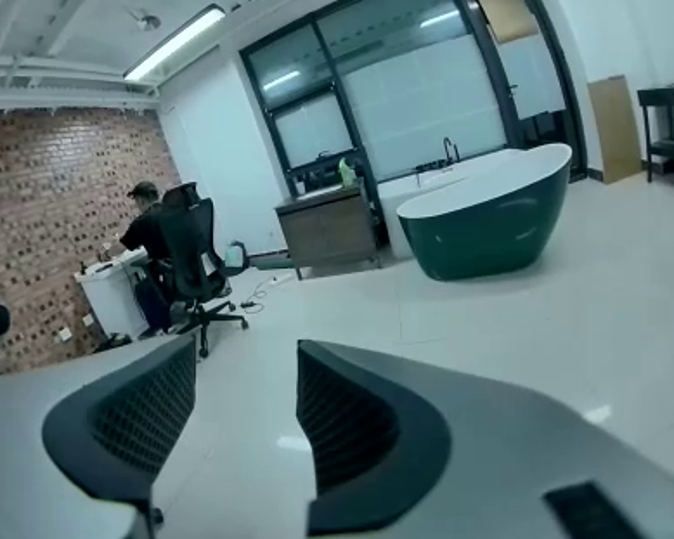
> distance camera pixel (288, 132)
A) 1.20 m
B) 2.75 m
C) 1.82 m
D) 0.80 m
B
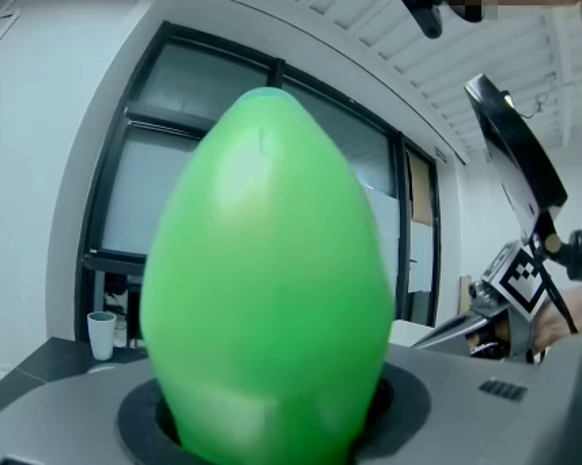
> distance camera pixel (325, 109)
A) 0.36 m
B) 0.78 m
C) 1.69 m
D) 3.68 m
C
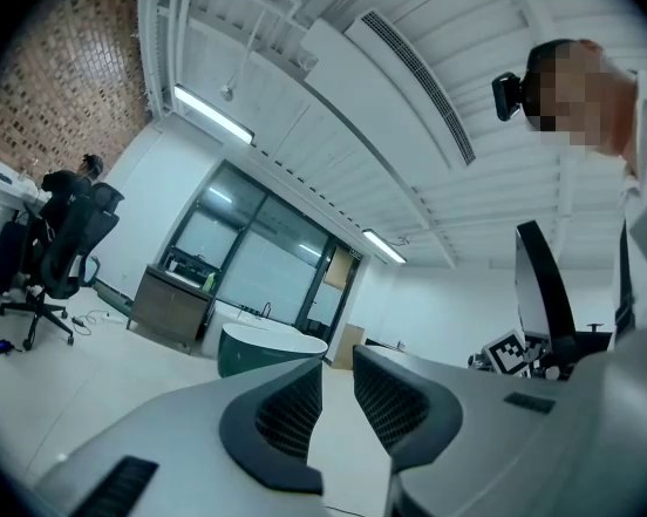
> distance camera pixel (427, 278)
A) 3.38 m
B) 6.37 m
A
